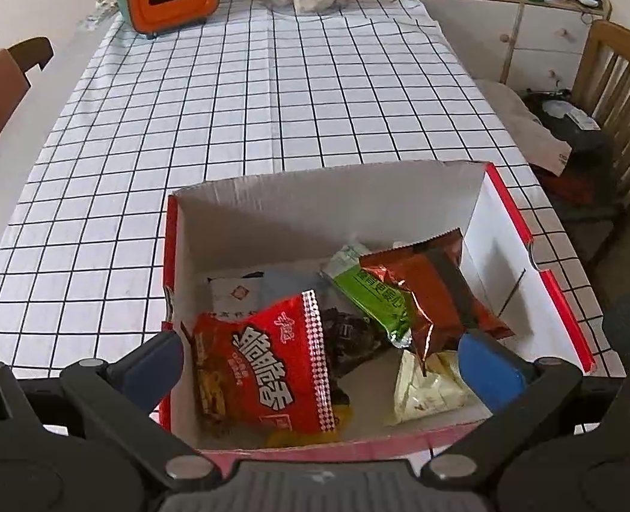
Input: Is the green pack @ (375, 299) nearer the camera than the cluttered cabinet @ (507, 6), or is it the reverse?
Output: That would be the green pack.
Input: Camera distance of point (273, 207) in millimetres?
Output: Estimated at 384 mm.
Input: Say whether the orange-brown bag @ (431, 296) is located less than 120 mm from the camera that shot this. Reply YES or NO.
Output: NO
Input: Calculate the distance from the green pack @ (375, 299) to the pale yellow pack @ (425, 386). (Unit: millimetres)
Output: Straight line: 88 mm.
Input: Between the pale yellow pack @ (425, 386) and point (523, 21), which is at greater depth?
Output: Probably point (523, 21).
Input: How far does the camera sit from the red noodle bag @ (266, 368) in millimetres?
Output: Its depth is about 310 mm.
Input: Tell me: point (64, 235) or point (196, 324), which is nearer the camera?
Output: Point (196, 324).
Input: depth of point (560, 401)
(Unit: millimetres)
Output: About 76 mm.
